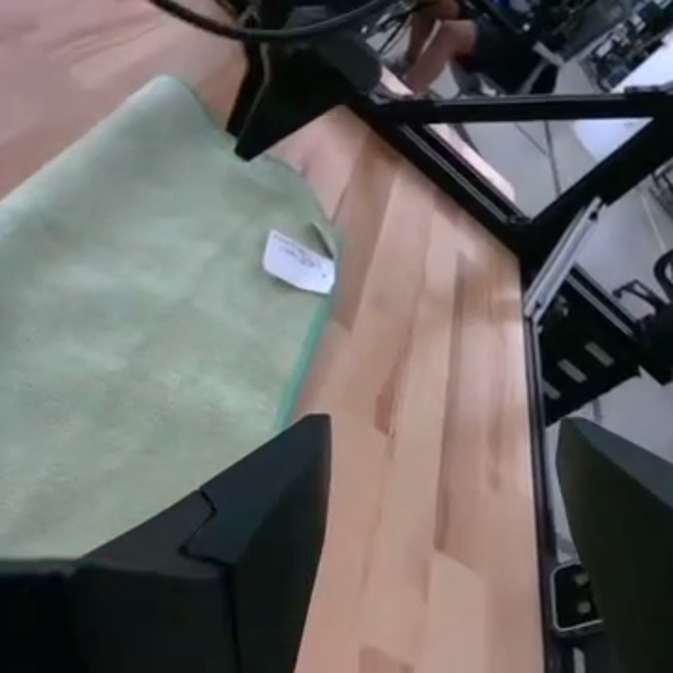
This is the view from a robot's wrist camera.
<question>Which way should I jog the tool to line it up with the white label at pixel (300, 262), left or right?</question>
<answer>Left!</answer>
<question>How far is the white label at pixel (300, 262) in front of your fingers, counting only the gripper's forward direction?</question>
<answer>About 32 centimeters.</answer>
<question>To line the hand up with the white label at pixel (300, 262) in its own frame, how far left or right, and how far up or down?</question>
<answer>Left 8 centimeters, down 4 centimeters.</answer>
